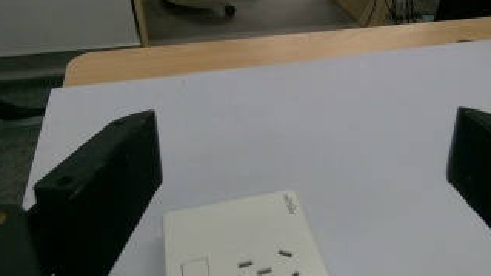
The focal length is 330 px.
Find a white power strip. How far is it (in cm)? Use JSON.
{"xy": [245, 247], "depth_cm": 19.0}
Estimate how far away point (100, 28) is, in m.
1.31
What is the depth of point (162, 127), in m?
0.29
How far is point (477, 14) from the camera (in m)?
1.37
